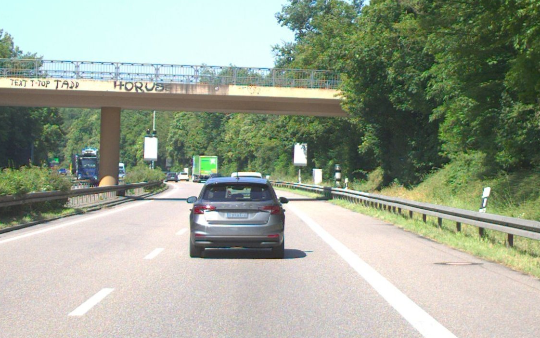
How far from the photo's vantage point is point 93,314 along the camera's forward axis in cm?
1770

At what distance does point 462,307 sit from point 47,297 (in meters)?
5.01

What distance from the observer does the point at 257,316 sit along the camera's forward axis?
58.4 ft

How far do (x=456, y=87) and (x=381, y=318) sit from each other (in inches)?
2225

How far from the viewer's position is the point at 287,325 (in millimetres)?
16788

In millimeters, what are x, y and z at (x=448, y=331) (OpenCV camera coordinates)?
(1761, 1582, 16214)

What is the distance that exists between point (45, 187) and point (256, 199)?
75.8ft

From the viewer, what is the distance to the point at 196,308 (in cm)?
1878

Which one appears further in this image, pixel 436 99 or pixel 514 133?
pixel 436 99

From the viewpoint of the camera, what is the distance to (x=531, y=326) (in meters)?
16.9

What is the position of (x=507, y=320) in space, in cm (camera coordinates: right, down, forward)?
(254, 160, 1758)

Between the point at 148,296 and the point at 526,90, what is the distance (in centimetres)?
3024

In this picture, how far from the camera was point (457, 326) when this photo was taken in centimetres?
1686

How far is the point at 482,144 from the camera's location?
227 ft

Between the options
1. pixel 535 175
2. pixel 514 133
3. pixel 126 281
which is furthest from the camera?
pixel 514 133

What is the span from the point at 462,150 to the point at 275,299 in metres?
52.5

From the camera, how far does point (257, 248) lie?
2802 cm

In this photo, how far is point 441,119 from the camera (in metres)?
79.0

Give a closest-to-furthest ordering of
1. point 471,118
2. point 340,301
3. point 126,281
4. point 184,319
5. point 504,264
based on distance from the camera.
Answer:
point 184,319 → point 340,301 → point 126,281 → point 504,264 → point 471,118

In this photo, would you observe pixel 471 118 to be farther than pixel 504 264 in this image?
Yes

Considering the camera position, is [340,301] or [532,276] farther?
[532,276]

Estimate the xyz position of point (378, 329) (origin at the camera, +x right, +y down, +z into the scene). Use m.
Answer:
(1.09, 1.59, 16.50)

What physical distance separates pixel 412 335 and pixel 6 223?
27752 mm
